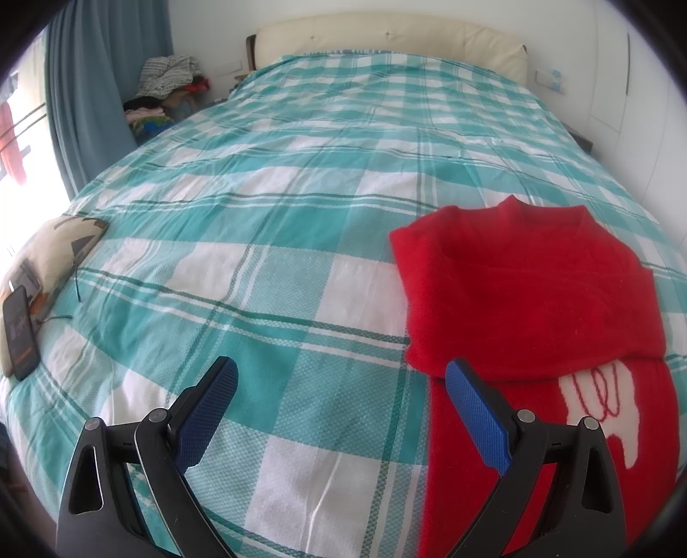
Quick one: depth of the small red sweater at column 524, row 296 (mm)? Leave out the unit.
=> 200
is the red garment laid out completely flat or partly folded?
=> It's partly folded, with one section doubled over on top of the rest.
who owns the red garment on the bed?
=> Can't tell from the photo, nothing visible shows who it belongs to.
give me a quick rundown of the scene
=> It's a bedroom with a large bed under a checked cover and a padded cream headboard at the far end. A red garment lies on the right side of the bed, with the gripper's two fingers in front. On the left there's a phone-like dark device by a cushion, a blue-grey curtain, and a pile of clothes further back.
